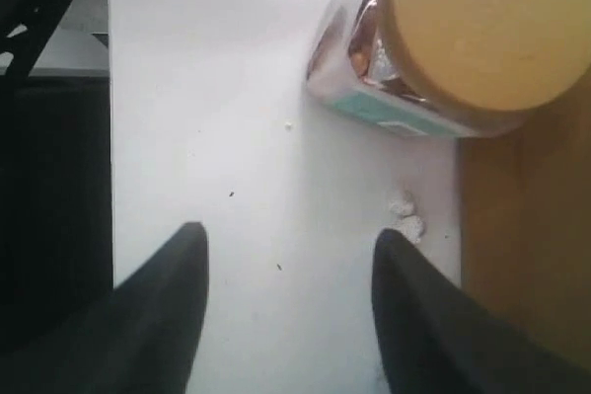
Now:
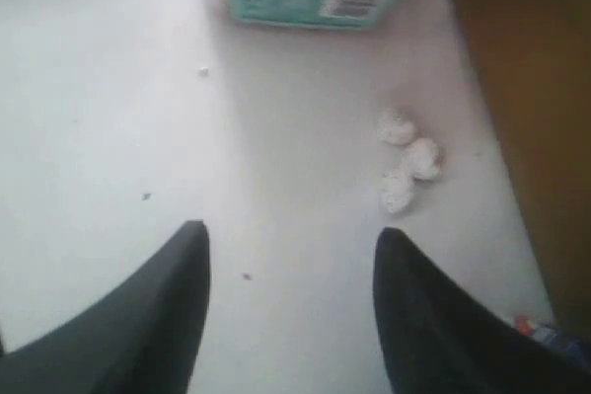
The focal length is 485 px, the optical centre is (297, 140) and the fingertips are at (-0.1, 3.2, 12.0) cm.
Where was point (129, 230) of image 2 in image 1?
[214, 212]
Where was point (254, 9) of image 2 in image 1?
[341, 107]
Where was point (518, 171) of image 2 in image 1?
[468, 255]
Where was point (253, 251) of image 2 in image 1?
[288, 251]
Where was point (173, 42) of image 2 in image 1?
[274, 102]
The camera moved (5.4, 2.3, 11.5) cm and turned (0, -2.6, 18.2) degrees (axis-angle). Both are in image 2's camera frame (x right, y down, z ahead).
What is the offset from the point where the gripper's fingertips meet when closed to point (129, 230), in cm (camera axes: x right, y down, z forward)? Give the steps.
In image 1: (214, 212)
Lens distortion: small
Without the rotation = (214, 212) rotated by (0, 2.6, -18.2) degrees = (263, 230)
Shift in x = 263 − 129 = 134 px
Pixels from centre = 263 − 297 = -34 px
Depth = (focal length × move right − pixels from centre × move ahead) / shift = (485 × 5.4 − (-34) × 11.5) / 134 = (2619 − (-391)) / 134 = 3010 / 134 = 22.5 cm
Right of the camera = (x − centre x) × depth / focal length = (129 − 297) × 22.5 / 485 = -7.8 cm
Down from the camera = (y − centre y) × depth / focal length = (230 − 140) × 22.5 / 485 = 4.2 cm
From the fingertips = (right, down, depth) − fingertips = (-7.8, 4.2, 22.5) − (-0.1, 3.2, 12.0) = (-7.7, 1.0, 10.5) cm
If I closed now, would that point be between the fingertips? no
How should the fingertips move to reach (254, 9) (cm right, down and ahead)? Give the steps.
In image 1: (341, 107)
Lens distortion: small
Without the rotation = (341, 107) rotated by (0, 2.6, -18.2) degrees = (350, 91)
Shift in x = 350 − 254 = 96 px
Pixels from centre = 350 − 297 = 53 px
Depth = (focal length × move right − pixels from centre × move ahead) / shift = (485 × 5.4 − 53 × 11.5) / 96 = (2619 − 609.5) / 96 = 2009.5 / 96 = 20.9 cm
Right of the camera = (x − centre x) × depth / focal length = (254 − 297) × 20.9 / 485 = -1.9 cm
Down from the camera = (y − centre y) × depth / focal length = (9 − 140) × 20.9 / 485 = -5.6 cm
From the fingertips = (right, down, depth) − fingertips = (-1.9, -5.6, 20.9) − (-0.1, 3.2, 12.0) = (-1.8, -8.8, 8.9) cm
If I closed now, would that point be between the fingertips? no
